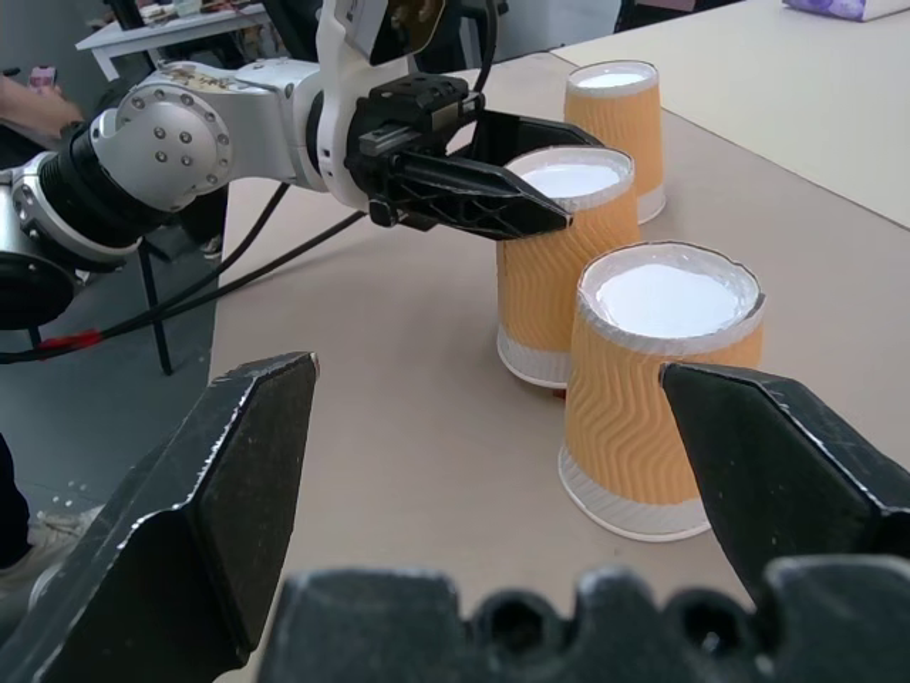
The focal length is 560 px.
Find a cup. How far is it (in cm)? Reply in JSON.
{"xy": [659, 302], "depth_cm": 16.2}
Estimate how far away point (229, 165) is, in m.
0.291
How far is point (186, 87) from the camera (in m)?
0.272
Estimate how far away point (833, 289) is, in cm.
28.3
